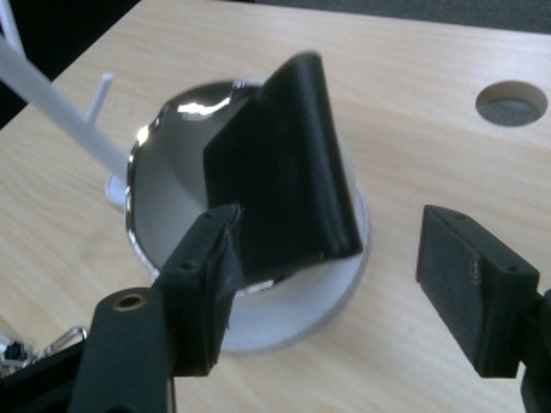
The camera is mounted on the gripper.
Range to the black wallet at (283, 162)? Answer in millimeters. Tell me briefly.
The camera sees the black wallet at (283, 162) at a depth of 178 mm.

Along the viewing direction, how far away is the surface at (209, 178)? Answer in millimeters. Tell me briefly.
The surface at (209, 178) is at a depth of 245 mm.

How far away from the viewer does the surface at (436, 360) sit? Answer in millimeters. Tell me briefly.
Relative to the camera, the surface at (436, 360) sits at a depth of 213 mm.

